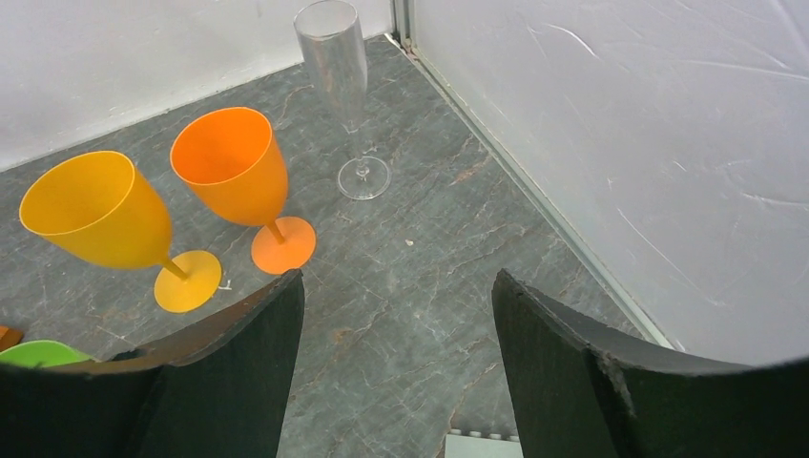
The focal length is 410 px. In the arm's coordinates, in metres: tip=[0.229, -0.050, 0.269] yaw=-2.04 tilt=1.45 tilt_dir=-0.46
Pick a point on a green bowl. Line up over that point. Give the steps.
Green bowl: pixel (37, 353)
Spot straight below the gripper: (424, 404)
Gap right in the picture ≈ -0.236 m
Gap up in the picture ≈ 0.005 m
Picture right, in the arm's axes = (cos(yaw), sin(yaw)) = (cos(-2.04), sin(-2.04)) = (-0.452, -0.892)
Picture up, in the arm's axes = (-sin(yaw), cos(yaw)) = (0.892, -0.452)
Move = gap right × picture right + gap up × picture up = -0.236 × (-0.452, -0.892) + 0.005 × (0.892, -0.452) = (0.111, 0.208) m
Target = tip + move = (0.229, -0.050) + (0.111, 0.208) = (0.340, 0.158) m
Length of the move = √(0.111² + 0.208²) = 0.236 m
Already lined up (within 0.02 m)? 0.236 ≥ 0.02, so no
